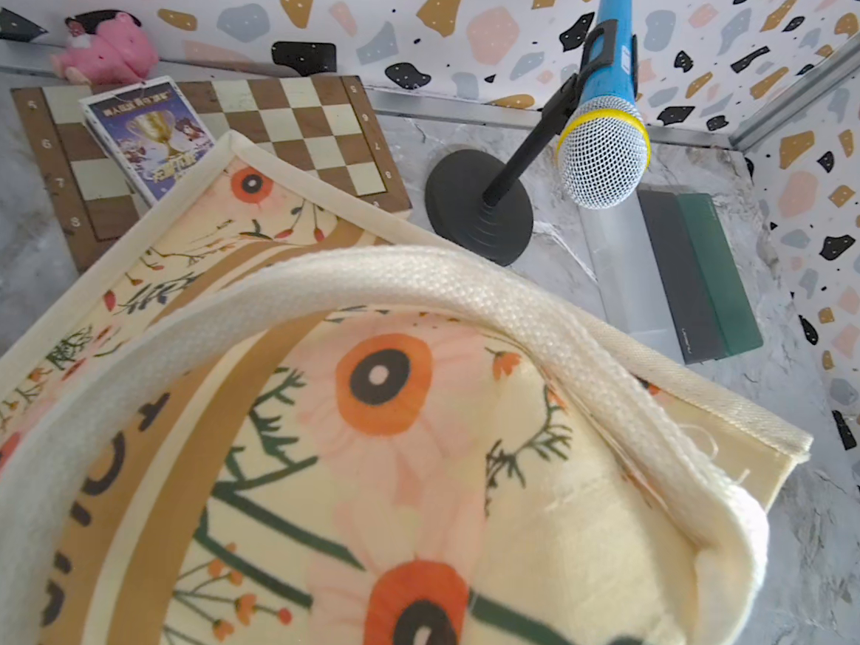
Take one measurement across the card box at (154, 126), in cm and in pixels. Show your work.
Actual size ≈ 5.9 cm
Edge pixels: (113, 156), (188, 103)
Apparent size = √((188 − 113)² + (156 − 103)²) = 92 px
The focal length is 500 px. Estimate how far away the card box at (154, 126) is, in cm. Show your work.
Depth = focal length × actual size / apparent size = 500 × 5.9 / 92 = 32.1 cm
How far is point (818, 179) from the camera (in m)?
0.712
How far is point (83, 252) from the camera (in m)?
0.305
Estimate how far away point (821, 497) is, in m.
0.640
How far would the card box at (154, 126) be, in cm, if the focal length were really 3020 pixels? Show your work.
Depth = focal length × actual size / apparent size = 3020 × 5.9 / 92 = 193.7 cm
